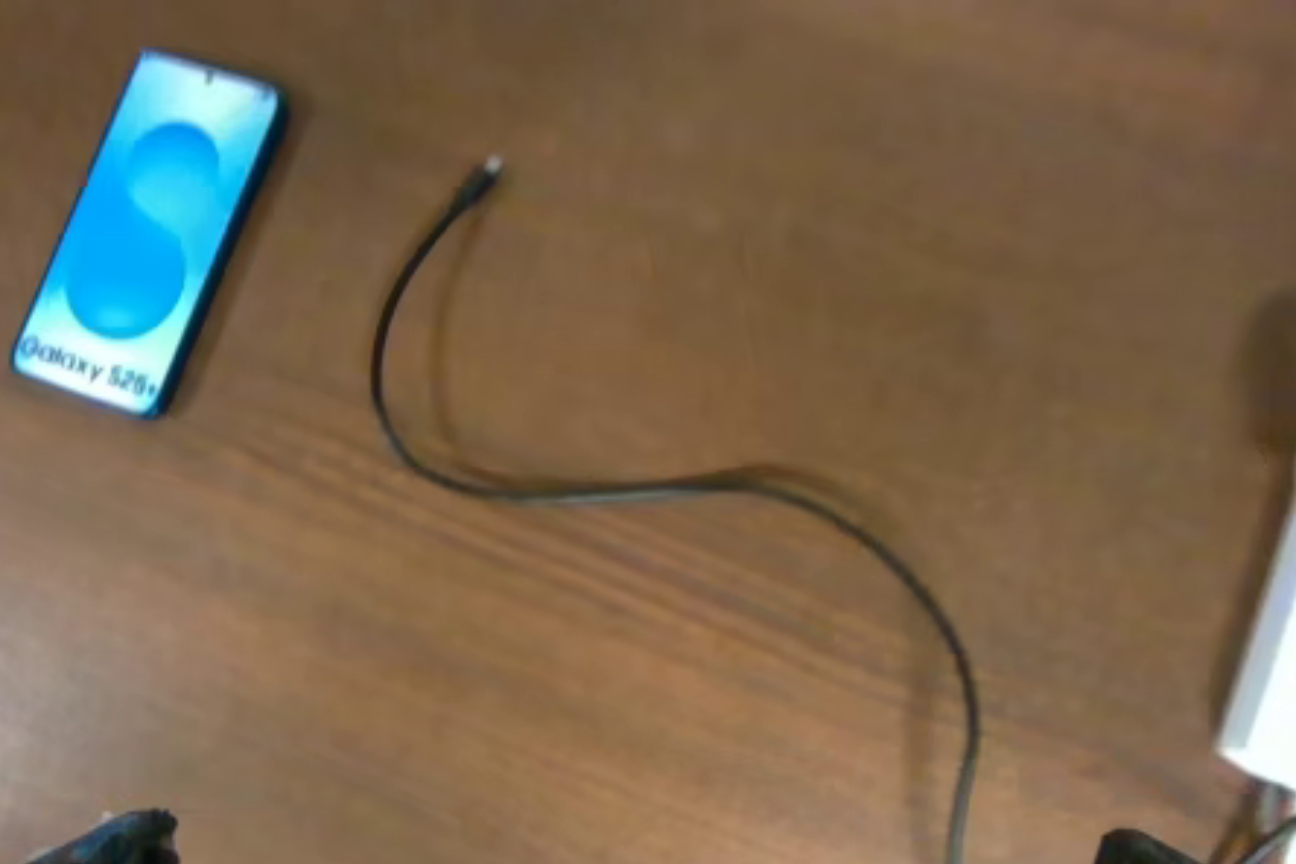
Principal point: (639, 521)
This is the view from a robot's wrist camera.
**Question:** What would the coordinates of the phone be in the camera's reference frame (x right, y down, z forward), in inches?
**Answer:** (-8.2, -6.2, 16.6)

